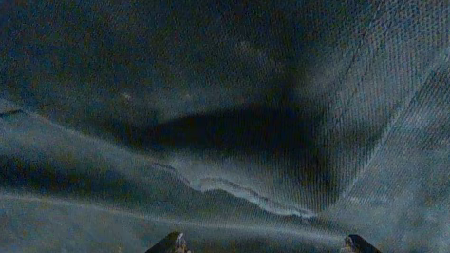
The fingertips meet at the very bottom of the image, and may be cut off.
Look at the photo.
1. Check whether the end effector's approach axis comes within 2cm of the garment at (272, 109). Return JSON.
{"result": false}
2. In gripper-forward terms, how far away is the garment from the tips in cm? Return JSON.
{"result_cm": 2.9}
